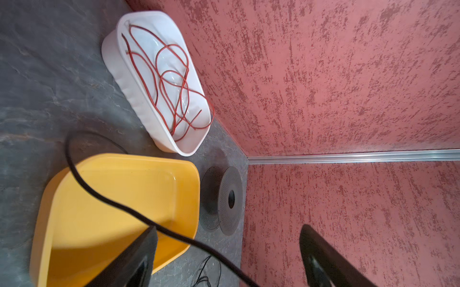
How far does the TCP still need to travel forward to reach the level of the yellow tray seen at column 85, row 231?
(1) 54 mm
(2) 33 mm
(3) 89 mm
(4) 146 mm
3
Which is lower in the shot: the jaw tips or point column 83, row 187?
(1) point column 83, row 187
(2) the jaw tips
2
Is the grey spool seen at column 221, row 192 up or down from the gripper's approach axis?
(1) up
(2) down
2
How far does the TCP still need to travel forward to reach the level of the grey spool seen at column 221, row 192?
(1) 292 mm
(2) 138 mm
1
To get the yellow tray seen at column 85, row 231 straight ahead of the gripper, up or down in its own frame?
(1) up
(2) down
2
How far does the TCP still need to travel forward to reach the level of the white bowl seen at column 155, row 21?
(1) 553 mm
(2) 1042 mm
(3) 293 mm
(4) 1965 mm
3
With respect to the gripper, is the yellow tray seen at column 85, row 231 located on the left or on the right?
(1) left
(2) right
1
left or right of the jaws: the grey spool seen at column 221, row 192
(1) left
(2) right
1
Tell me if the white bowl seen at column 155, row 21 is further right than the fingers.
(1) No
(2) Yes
1
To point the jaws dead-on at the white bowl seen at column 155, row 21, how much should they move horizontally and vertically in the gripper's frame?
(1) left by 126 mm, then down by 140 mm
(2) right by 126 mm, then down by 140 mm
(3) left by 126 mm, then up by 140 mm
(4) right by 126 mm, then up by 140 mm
3
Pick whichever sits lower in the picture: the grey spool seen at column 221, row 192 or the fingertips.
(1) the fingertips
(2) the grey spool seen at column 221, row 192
1
